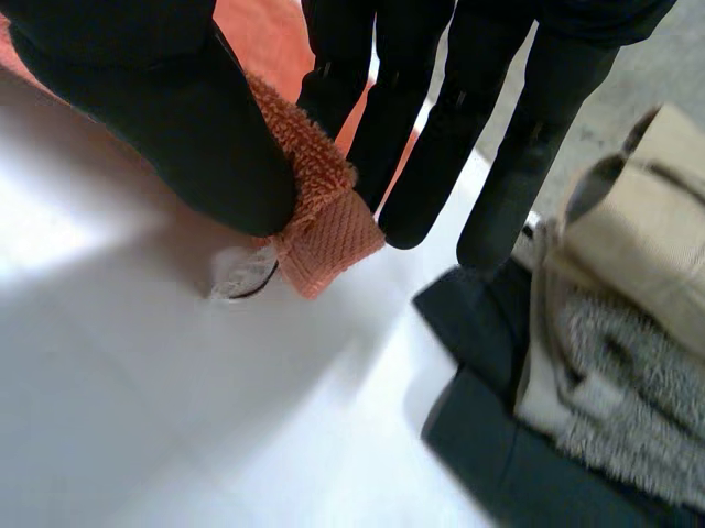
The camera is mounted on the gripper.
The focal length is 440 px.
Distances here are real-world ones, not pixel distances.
- How far would I have to move to get from the point at (559, 101) to the point at (680, 123) in a straight line?
- 16.0 cm
- Distance from camera: which is greater, the point at (529, 484) or the point at (257, 513)?
- The point at (529, 484)
- distance camera the point at (559, 101)
- 10.7 cm
- What distance separates the point at (675, 365) from the camera?
- 16.1 cm
- Compared with the point at (448, 146), is the point at (680, 123) farther from the camera? Yes or no?
- Yes
